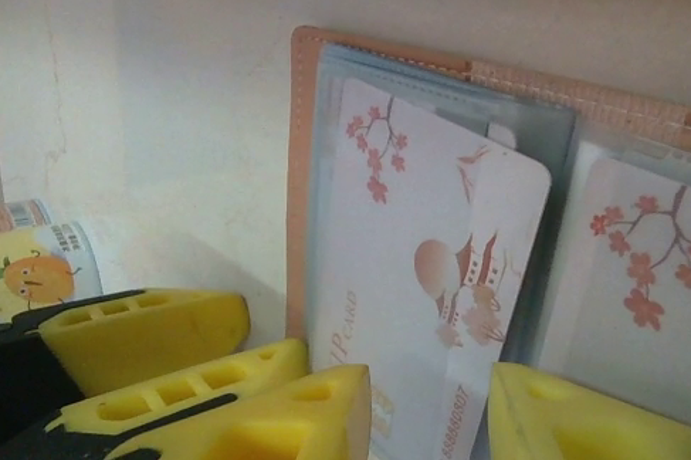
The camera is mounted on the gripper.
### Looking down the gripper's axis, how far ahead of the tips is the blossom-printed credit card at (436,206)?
28 millimetres more.

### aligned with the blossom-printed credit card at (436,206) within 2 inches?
Yes.

